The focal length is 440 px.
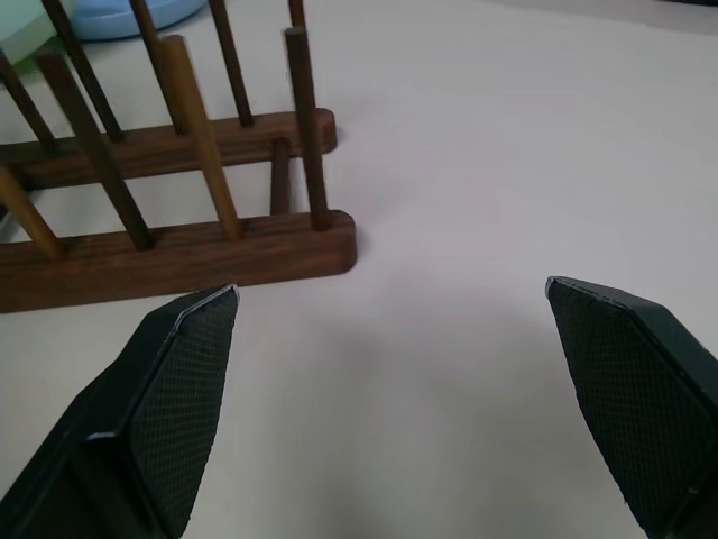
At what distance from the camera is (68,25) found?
21.9 cm

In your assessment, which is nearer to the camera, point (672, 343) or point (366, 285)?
point (672, 343)

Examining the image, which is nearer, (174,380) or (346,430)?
(174,380)

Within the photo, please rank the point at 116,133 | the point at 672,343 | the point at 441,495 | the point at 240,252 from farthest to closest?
the point at 116,133 > the point at 240,252 > the point at 441,495 > the point at 672,343

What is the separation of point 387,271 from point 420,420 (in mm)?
70

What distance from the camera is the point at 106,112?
0.816 ft

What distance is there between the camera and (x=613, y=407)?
76 mm

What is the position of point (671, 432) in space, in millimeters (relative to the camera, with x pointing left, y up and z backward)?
(-46, -24, -63)

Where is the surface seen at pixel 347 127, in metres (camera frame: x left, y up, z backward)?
(0.004, 0.092, -0.288)

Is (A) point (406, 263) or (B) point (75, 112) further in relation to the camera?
(A) point (406, 263)

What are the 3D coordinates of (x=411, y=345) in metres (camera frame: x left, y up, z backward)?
(-0.022, -0.029, -0.167)

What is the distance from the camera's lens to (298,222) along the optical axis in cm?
19.3

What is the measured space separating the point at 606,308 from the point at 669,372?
17mm

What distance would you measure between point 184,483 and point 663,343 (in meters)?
0.078

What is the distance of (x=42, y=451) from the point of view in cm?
5.4

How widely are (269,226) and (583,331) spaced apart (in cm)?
13.8

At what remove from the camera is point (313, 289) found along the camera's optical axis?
0.194m

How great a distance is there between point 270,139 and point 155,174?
7.4 centimetres

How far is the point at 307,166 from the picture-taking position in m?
0.170

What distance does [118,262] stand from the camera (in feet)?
0.605

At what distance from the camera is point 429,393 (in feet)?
0.499

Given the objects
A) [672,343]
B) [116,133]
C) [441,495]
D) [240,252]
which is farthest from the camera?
[116,133]

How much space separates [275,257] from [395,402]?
79 millimetres
